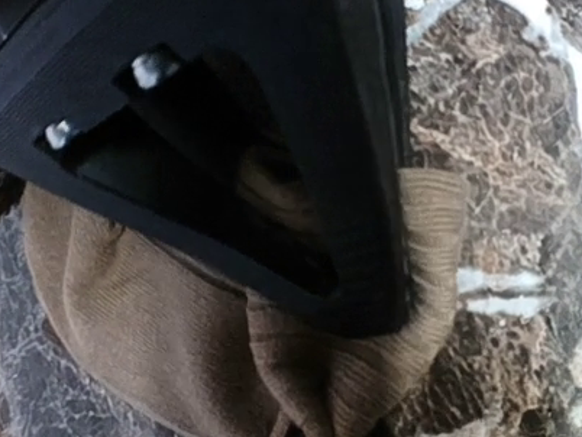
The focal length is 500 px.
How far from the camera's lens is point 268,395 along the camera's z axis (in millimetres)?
112

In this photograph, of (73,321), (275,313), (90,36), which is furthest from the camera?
(73,321)

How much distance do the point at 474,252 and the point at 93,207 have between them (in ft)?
0.238

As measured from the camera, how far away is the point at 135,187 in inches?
2.92

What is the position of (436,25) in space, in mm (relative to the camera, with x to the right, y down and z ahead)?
(31, -41, 97)

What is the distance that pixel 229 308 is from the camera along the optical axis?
0.374ft

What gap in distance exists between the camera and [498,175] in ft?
0.308

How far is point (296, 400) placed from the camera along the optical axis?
88 mm

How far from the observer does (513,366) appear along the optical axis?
0.094 metres

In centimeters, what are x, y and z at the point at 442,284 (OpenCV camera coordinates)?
(2.7, 1.2, 8.7)

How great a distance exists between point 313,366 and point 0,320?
0.135 meters

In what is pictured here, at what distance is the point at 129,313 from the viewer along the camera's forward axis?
0.410 ft

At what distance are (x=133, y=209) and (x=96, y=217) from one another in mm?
65

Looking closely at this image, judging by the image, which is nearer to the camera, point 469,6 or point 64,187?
point 64,187

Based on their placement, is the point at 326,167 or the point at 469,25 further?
the point at 469,25

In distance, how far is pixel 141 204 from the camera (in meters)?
0.074

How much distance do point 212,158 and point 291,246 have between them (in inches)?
0.79

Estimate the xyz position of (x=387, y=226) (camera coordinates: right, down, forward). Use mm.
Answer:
(13, 1, 69)

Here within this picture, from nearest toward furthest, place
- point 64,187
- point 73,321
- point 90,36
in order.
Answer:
point 90,36 < point 64,187 < point 73,321

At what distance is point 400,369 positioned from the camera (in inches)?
3.49

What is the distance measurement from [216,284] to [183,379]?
0.026 meters

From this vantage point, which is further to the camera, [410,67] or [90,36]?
[410,67]

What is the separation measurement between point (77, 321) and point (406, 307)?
0.307 feet
